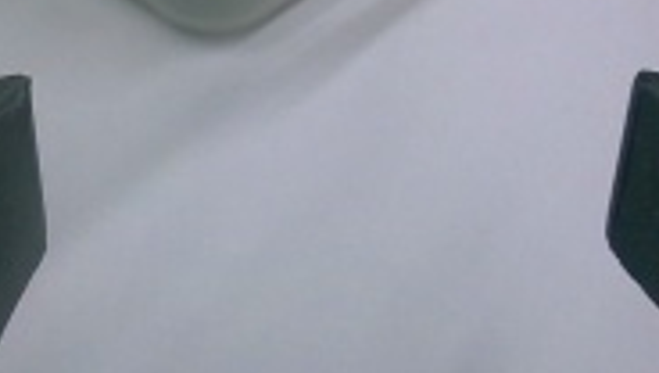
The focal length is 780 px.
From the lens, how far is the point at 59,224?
199 mm

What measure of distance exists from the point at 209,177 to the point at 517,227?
0.081m

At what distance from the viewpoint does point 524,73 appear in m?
0.235

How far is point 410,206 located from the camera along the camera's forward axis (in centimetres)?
20.3

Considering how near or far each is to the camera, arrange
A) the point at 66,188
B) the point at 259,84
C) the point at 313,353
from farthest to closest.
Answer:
1. the point at 259,84
2. the point at 66,188
3. the point at 313,353

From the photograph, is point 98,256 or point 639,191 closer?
point 639,191

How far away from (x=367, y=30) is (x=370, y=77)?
0.021 metres

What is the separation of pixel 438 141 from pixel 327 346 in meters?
0.070

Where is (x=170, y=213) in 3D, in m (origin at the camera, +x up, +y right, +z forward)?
(-0.007, -0.042, 0.201)

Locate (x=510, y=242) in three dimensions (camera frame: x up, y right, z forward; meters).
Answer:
(-0.013, 0.044, 0.197)

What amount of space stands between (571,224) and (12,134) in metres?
0.148

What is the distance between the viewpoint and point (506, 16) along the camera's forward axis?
9.92 inches

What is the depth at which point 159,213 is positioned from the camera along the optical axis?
201 mm

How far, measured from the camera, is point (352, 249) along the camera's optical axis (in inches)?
7.68

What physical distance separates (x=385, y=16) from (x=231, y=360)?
0.128 metres

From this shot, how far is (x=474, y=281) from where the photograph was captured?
0.190 m

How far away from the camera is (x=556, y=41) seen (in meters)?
0.244

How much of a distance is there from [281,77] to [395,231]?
0.064 m

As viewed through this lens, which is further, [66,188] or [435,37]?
[435,37]

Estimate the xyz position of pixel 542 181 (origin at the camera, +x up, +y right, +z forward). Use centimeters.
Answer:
(0.2, 5.6, 20.9)

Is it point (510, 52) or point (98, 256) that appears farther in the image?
point (510, 52)

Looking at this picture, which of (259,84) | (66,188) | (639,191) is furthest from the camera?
(259,84)

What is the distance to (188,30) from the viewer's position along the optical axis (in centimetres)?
24.6
